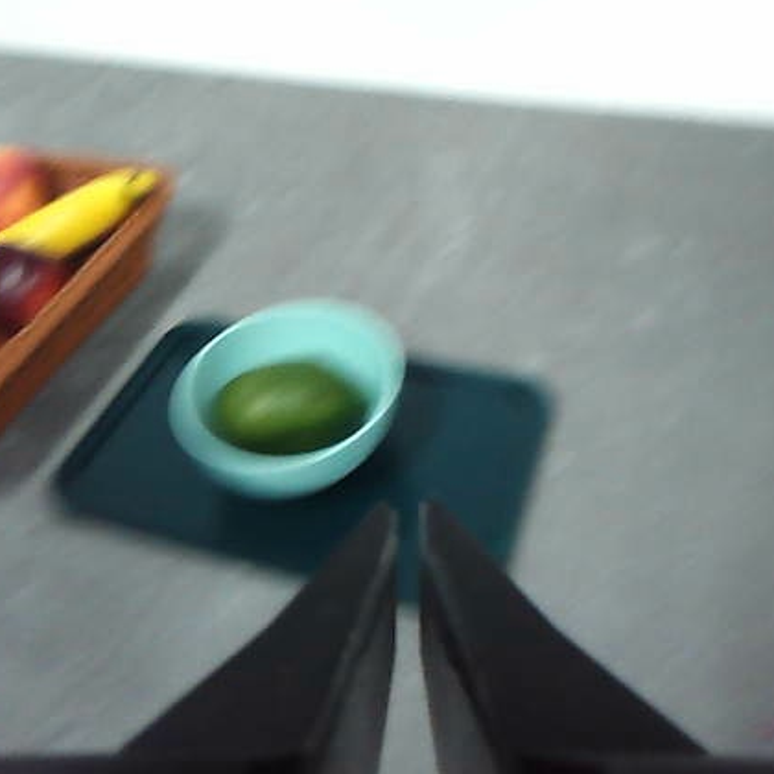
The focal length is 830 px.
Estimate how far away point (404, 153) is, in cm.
73.4
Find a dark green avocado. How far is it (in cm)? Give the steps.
Position in the image: (282, 406)
Edge pixels: (209, 423), (364, 392)
Span in pixels = sqrt((364 - 209)^2 + (423 - 392)^2) = 158 px
Actual span: about 9.0 cm
Distance from the camera = focal length * actual span / span in pixels = 830 * 9.0 / 158 = 47.3 cm
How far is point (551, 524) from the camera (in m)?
0.446
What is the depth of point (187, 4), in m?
0.856
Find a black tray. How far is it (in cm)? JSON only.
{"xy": [463, 445], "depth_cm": 48.6}
